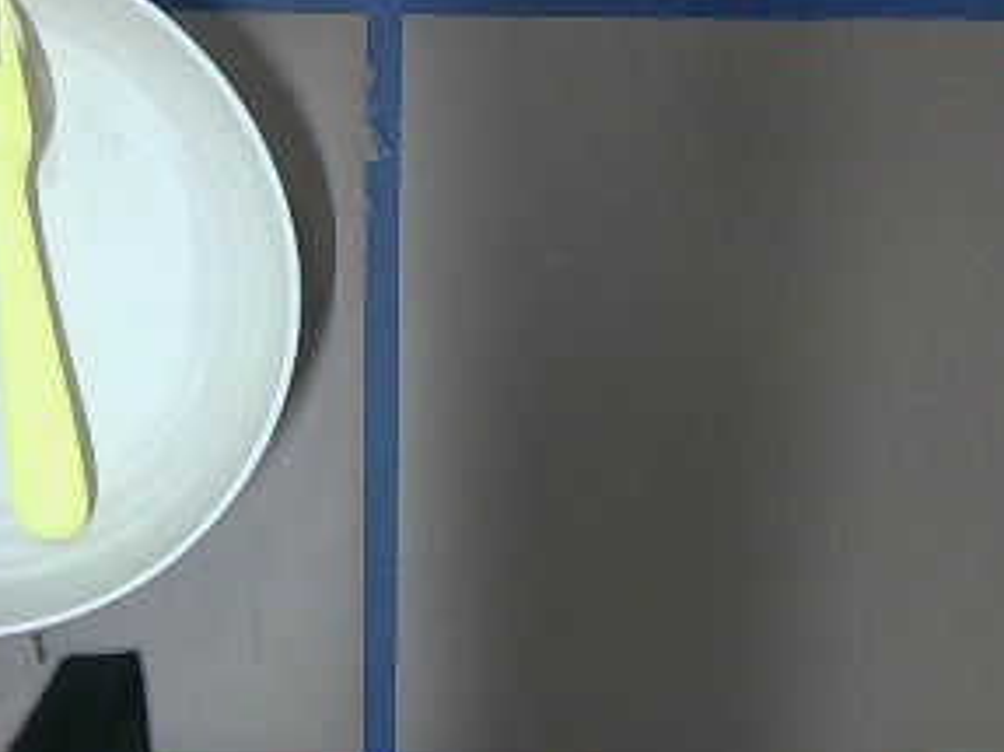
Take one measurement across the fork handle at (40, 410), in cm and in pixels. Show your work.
Actual span ≈ 10.1 cm
Edge pixels: (16, 190), (55, 542)
Span in pixels = √((55 - 16)² + (542 - 190)²) = 354 px
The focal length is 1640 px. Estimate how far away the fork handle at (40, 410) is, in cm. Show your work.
Distance = focal length · actual span / span in pixels = 1640 · 10.1 / 354 = 46.8 cm
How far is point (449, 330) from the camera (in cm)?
47.7
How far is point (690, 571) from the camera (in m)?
0.492
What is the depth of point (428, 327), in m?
0.476
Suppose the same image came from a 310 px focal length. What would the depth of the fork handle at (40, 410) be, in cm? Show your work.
Distance = focal length · actual span / span in pixels = 310 · 10.1 / 354 = 8.8 cm
